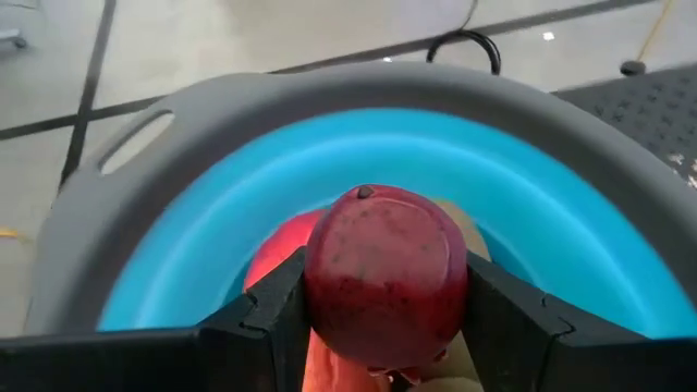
In distance from the camera, the round blue bowl located at [545, 218] compared with the dark red round fruit located at [383, 271] is farther.
direction to move the round blue bowl located at [545, 218] to reach the dark red round fruit located at [383, 271], left or right: left
